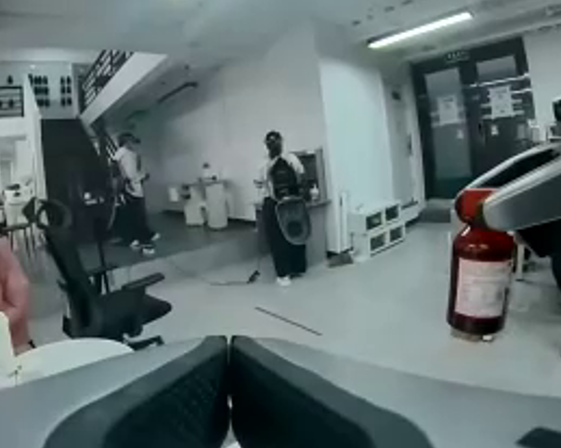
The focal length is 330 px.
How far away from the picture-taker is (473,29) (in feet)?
12.81

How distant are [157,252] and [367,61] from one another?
3.75 meters

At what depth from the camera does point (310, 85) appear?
3647 millimetres

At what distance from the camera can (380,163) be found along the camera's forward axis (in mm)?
4403

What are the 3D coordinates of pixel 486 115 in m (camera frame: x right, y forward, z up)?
(3.220, 4.585, 1.555)

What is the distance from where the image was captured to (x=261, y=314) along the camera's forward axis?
278.3cm

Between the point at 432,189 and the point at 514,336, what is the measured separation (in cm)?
390.7

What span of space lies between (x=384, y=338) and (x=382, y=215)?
2024mm

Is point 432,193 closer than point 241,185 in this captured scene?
No

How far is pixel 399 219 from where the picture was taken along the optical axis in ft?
14.09

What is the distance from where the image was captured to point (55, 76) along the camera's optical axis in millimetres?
6026

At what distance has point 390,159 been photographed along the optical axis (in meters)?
4.58

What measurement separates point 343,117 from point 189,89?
2724mm

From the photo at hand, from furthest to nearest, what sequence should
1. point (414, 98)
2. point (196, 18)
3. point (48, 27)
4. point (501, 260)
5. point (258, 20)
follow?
point (414, 98)
point (258, 20)
point (196, 18)
point (48, 27)
point (501, 260)

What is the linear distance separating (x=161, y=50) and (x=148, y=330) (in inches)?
114.20

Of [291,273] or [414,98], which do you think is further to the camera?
[414,98]

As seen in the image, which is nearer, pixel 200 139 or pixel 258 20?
pixel 258 20

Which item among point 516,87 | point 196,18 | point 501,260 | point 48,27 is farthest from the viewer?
point 516,87

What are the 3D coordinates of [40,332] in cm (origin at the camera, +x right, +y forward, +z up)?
(-196.0, 228.1, -98.5)

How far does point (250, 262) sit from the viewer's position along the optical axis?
407.6cm

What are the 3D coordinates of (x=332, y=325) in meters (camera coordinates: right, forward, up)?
(0.404, 2.527, -0.780)

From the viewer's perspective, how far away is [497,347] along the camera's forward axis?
6.267 feet

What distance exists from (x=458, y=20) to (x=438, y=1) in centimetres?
52.3
